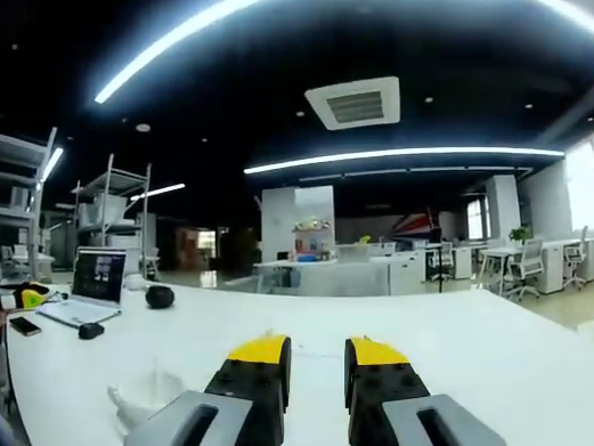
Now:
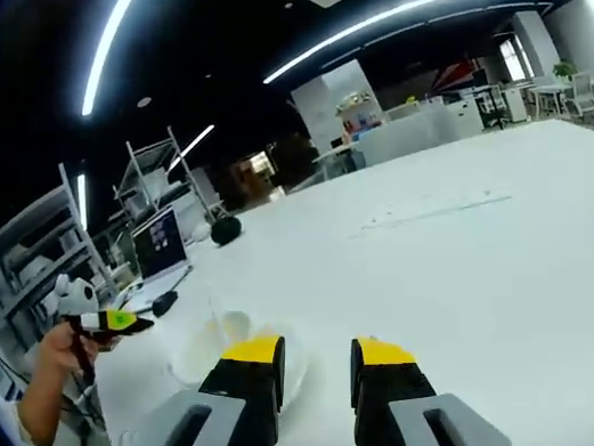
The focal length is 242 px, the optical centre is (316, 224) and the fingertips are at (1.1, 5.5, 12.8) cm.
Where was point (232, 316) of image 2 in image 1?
[169, 378]
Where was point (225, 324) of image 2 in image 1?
[162, 383]
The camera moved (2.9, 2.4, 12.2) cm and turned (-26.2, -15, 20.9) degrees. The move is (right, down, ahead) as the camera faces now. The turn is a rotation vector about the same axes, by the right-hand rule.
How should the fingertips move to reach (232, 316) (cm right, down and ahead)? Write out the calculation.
Same point in image 1: (169, 378)
Lens distortion: too large to triangulate
Depth by eye ≈ 22.9 cm
Right of the camera ≈ -8.9 cm
Down from the camera ≈ 9.6 cm
From the fingertips = (right, down, depth) − fingertips = (-8.9, 9.6, 22.9) − (1.1, 5.5, 12.8) = (-10.0, 4.1, 10.1) cm
Would the fingertips close on that exact spot? no
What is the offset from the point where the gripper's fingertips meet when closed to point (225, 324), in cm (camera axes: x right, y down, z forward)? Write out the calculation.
Same point in image 1: (162, 383)
Lens distortion: too large to triangulate
Depth by eye ≈ 22.7 cm
Right of the camera ≈ -9.7 cm
Down from the camera ≈ 10.6 cm
From the fingertips = (right, down, depth) − fingertips = (-9.7, 10.6, 22.7) − (1.1, 5.5, 12.8) = (-10.8, 5.1, 9.9) cm
Would the fingertips close on that exact spot? no
